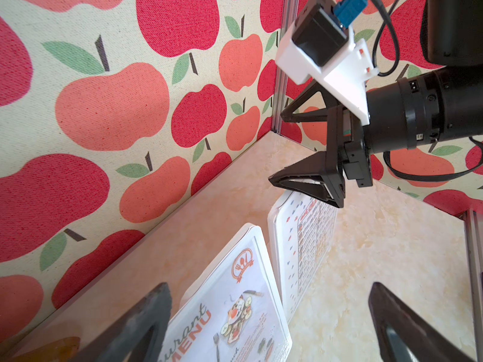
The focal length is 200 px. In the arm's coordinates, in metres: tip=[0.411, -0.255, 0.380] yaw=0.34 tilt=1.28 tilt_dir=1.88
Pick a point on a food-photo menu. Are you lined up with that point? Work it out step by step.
Food-photo menu: pixel (236, 313)
Where the gripper would land if it went straight down: below the image
Error right in the image ≈ -0.024 m
Error up in the image ≈ 0.025 m
Image right, in the arm's axes = (cos(yaw), sin(yaw)) = (cos(0.34), sin(0.34)) = (0.943, 0.333)
Image up, in the arm's axes = (-sin(yaw), cos(yaw)) = (-0.333, 0.943)
Move = error right · image right + error up · image up = -0.024 · (0.943, 0.333) + 0.025 · (-0.333, 0.943) = (-0.031, 0.016) m
New position = tip + move = (0.411, -0.255) + (-0.031, 0.016) = (0.380, -0.239) m
Distance to move = √((-0.031)² + 0.016²) = 0.035 m
Lined up (within 0.02 m)? 0.035 ≥ 0.02, so no
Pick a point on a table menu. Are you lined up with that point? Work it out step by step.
Table menu: pixel (301, 244)
Where the gripper would land if it went straight down: below the image
Error right in the image ≈ 0.061 m
Error up in the image ≈ 0.123 m
Image right, in the arm's axes = (cos(yaw), sin(yaw)) = (cos(0.34), sin(0.34)) = (0.943, 0.333)
Image up, in the arm's axes = (-sin(yaw), cos(yaw)) = (-0.333, 0.943)
Move = error right · image right + error up · image up = 0.061 · (0.943, 0.333) + 0.123 · (-0.333, 0.943) = (0.017, 0.136) m
New position = tip + move = (0.411, -0.255) + (0.017, 0.136) = (0.428, -0.119) m
Distance to move = √(0.017² + 0.136²) = 0.137 m
Lined up (within 0.02 m)? 0.137 ≥ 0.02, so no
